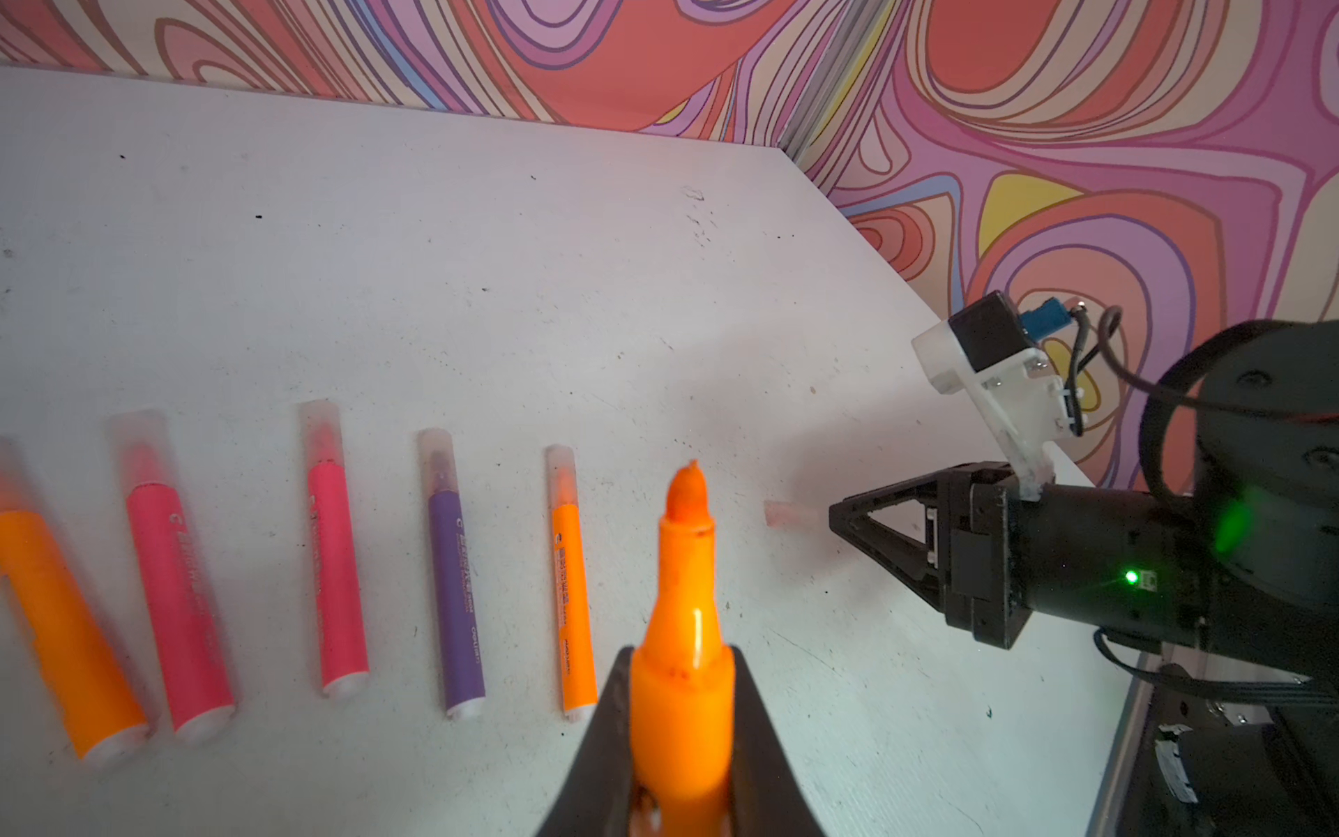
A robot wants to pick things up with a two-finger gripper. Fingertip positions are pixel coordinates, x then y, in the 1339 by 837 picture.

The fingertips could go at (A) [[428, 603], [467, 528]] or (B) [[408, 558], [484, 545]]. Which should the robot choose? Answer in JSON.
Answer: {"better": "B", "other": "too_narrow"}

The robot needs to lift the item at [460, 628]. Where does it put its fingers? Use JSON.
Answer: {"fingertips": [[405, 573], [488, 555]]}

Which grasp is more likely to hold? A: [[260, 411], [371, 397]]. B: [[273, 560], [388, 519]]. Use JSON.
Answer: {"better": "B", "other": "slips"}

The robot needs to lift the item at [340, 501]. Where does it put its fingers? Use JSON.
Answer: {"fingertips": [[280, 545], [379, 522]]}

